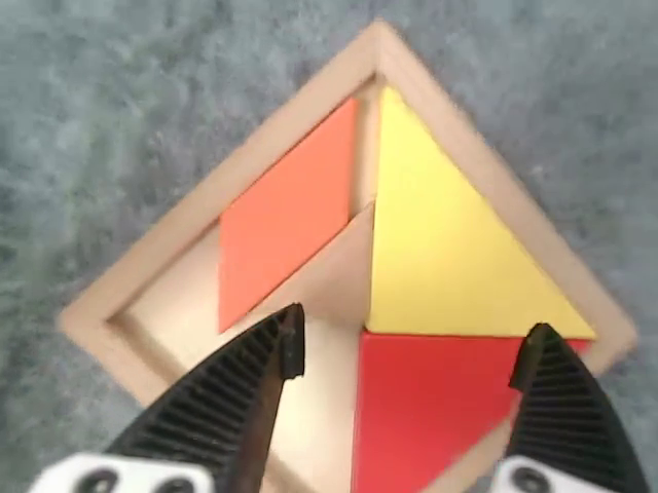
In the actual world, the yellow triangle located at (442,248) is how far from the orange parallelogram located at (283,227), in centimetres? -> Roughly 4.7 cm.
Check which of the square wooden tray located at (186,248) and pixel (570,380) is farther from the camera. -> The square wooden tray located at (186,248).
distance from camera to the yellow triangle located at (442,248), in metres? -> Roughly 0.135 m.
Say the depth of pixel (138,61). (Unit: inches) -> Roughly 5.2 in.
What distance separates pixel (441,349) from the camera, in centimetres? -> Roughly 13.7 cm.
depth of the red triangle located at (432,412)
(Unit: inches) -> Roughly 5.5 in.
